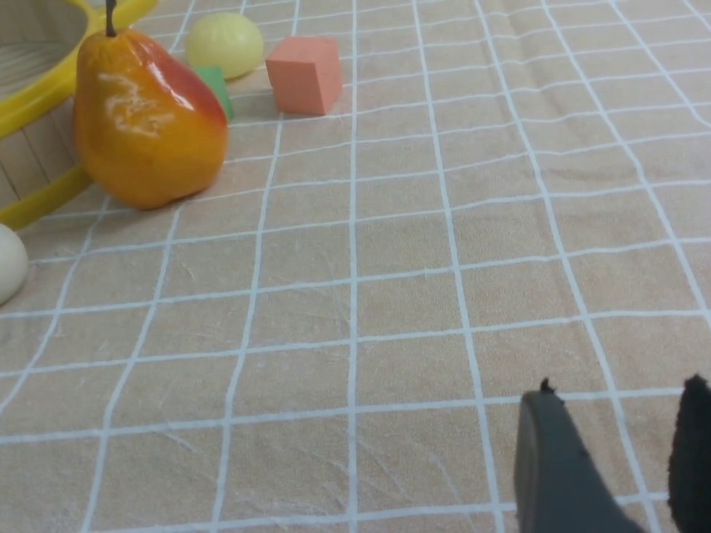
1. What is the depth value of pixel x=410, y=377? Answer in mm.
270 mm.
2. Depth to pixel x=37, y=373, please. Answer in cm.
30.0 cm.
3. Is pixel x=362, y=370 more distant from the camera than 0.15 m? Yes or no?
Yes.
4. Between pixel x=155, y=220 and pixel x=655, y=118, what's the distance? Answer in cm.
28.9 cm.
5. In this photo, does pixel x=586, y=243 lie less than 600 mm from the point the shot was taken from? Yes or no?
Yes.
